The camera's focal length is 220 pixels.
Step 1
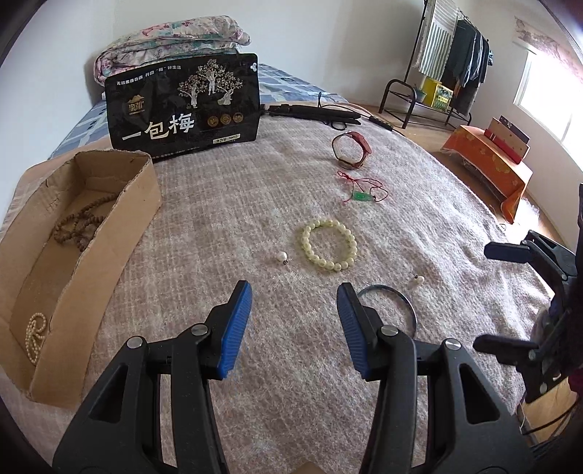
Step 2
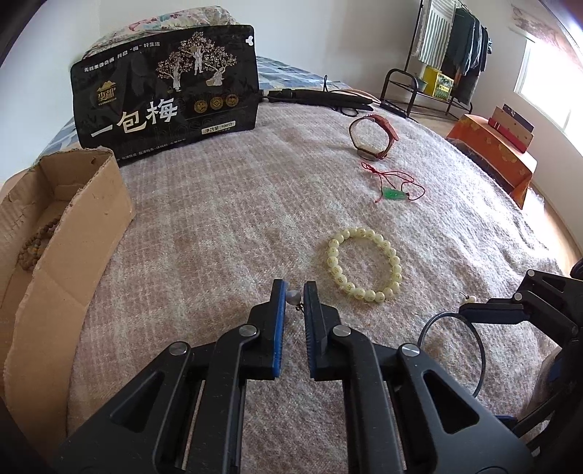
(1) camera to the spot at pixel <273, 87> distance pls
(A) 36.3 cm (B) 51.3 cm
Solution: (B)
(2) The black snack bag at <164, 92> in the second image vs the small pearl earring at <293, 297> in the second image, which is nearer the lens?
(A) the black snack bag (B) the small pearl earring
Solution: (B)
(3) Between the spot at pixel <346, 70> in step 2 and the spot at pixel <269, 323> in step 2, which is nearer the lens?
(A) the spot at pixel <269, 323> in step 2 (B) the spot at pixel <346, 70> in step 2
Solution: (A)
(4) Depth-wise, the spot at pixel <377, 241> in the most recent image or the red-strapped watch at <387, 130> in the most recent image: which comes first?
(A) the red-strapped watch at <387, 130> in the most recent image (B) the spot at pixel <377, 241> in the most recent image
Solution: (B)
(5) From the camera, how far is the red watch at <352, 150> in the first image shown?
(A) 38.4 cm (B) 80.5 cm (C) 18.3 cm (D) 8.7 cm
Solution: (A)
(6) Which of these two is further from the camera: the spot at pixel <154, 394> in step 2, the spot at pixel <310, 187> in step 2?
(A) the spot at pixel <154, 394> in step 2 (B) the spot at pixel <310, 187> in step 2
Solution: (B)
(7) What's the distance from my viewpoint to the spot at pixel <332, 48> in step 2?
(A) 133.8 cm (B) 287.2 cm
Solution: (A)
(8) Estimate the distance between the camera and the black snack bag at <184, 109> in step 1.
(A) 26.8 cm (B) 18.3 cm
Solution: (A)
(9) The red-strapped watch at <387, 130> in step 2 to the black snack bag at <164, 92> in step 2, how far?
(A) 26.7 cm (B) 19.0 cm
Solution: (A)
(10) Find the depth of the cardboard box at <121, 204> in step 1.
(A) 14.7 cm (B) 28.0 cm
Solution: (A)
